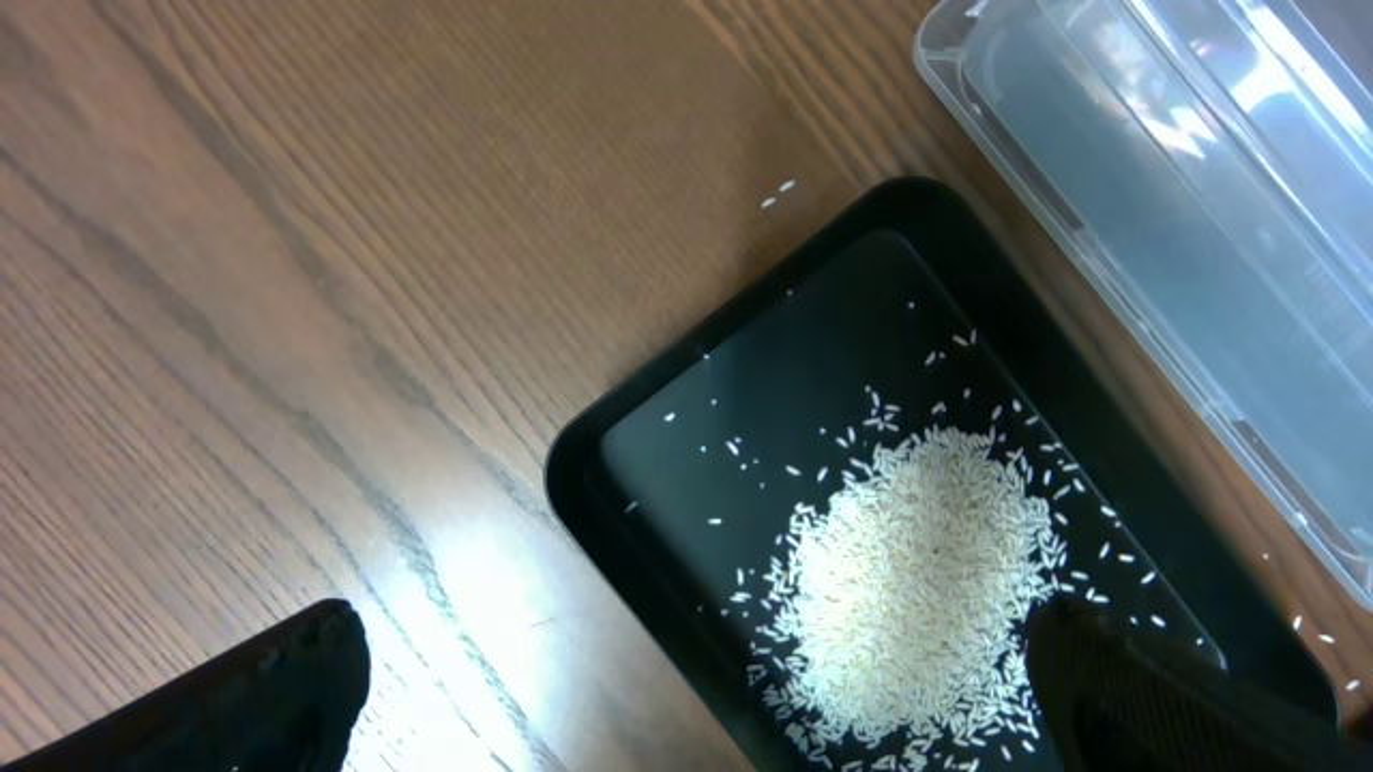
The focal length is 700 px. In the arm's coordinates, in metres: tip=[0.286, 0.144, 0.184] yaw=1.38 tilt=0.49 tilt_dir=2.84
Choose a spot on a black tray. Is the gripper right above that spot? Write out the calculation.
Black tray: at (897, 279)
Going straight down, the gripper lands at: (661, 486)
Gap right in the picture ≈ 0.096 m
Gap up in the picture ≈ 0.086 m
Picture right, in the arm's axes = (cos(yaw), sin(yaw)) = (cos(1.38), sin(1.38)) = (0.190, 0.982)
Picture up, in the arm's axes = (-sin(yaw), cos(yaw)) = (-0.982, 0.190)
Move = gap right × picture right + gap up × picture up = 0.096 × (0.190, 0.982) + 0.086 × (-0.982, 0.190) = (-0.066, 0.111) m
New position = tip + move = (0.286, 0.144) + (-0.066, 0.111) = (0.220, 0.255) m
Distance to move = √((-0.066)² + 0.111²) = 0.129 m
Lined up (within 0.02 m)? 0.129 ≥ 0.02, so no
